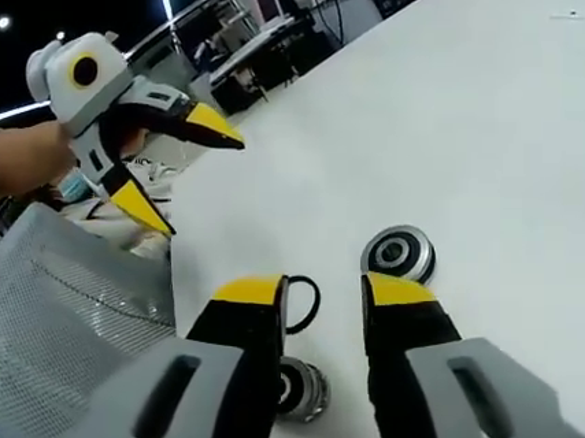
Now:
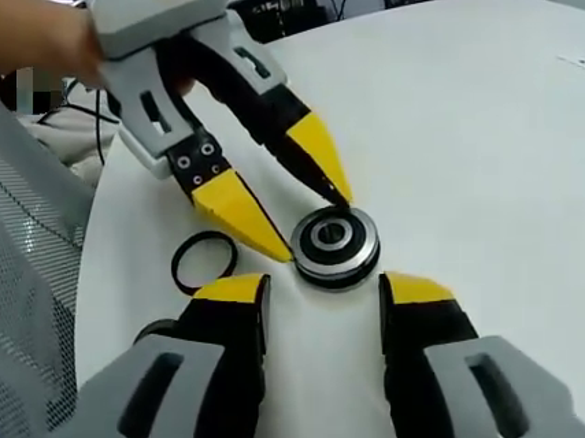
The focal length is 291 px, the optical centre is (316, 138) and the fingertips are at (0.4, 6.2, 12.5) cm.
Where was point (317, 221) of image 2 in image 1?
[378, 244]
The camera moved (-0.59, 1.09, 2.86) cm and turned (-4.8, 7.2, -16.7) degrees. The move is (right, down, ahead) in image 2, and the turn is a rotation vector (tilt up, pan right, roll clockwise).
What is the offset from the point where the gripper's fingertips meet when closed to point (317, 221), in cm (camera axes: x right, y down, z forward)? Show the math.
Match in image 1: (378, 244)
Lens distortion: too large to triangulate
Depth ~ 13.5 cm
Right of the camera = (x - centre x) * depth / focal length = (317 - 316) * 13.5 / 291 = 0.0 cm
Down from the camera = (y - centre y) * depth / focal length = (221 - 138) * 13.5 / 291 = 3.9 cm
Offset = (right, down, depth) - fingertips = (0.0, 3.9, 13.5) - (0.4, 6.2, 12.5) = (-0.4, -2.3, 1.0) cm
Would the fingertips close on that exact spot? no
